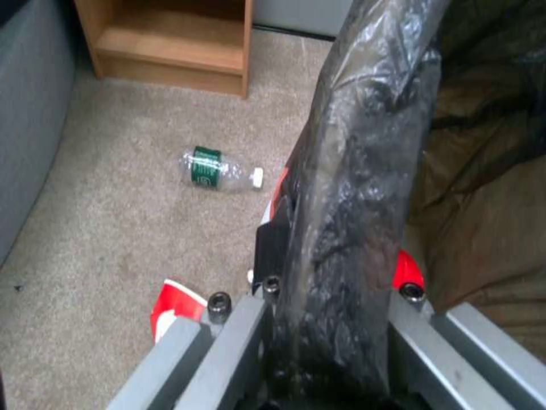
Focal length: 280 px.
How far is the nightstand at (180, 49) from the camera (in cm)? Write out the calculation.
True size ≈ 38.5 cm
Opposite edges: (89, 49), (250, 49)
Size in pixels = 250 - 89 = 161 px
Distance from the camera = focal length * true size / size in pixels = 280 * 38.5 / 161 = 67.0 cm
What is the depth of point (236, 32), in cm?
78.7
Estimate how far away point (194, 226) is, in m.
0.551
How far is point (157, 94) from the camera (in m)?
0.710
